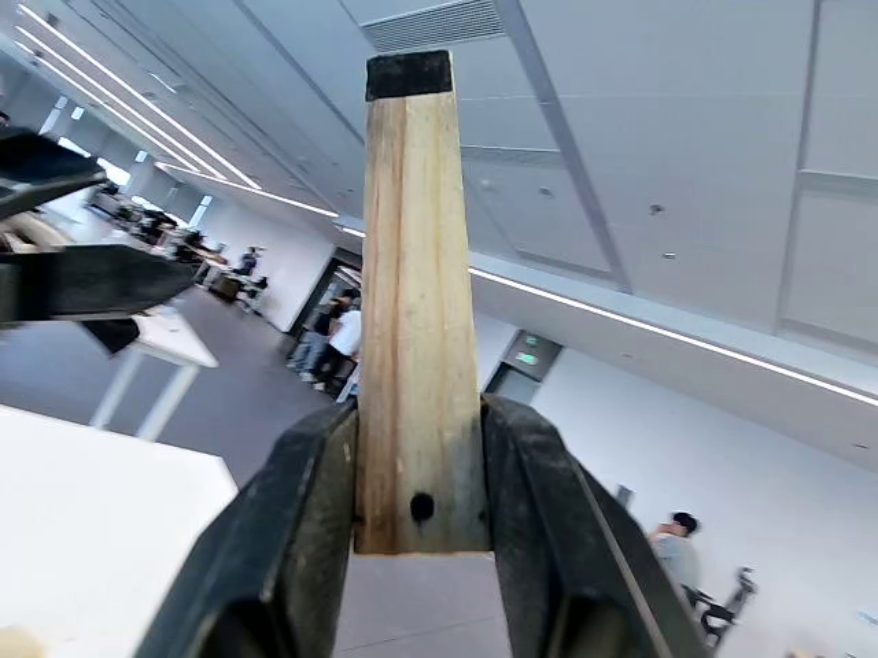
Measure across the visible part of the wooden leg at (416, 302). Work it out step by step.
True size: about 2.7 cm
Opposite edges: (362, 302), (472, 302)
Apparent size = 472 - 362 = 110 px
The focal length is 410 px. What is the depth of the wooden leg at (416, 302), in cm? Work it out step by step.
Depth = focal length * true size / apparent size = 410 * 2.7 / 110 = 10.1 cm
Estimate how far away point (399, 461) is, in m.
0.089
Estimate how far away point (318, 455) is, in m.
0.070
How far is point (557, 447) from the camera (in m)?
0.070
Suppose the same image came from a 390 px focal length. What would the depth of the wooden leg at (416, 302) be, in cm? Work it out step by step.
Depth = focal length * true size / apparent size = 390 * 2.7 / 110 = 9.6 cm
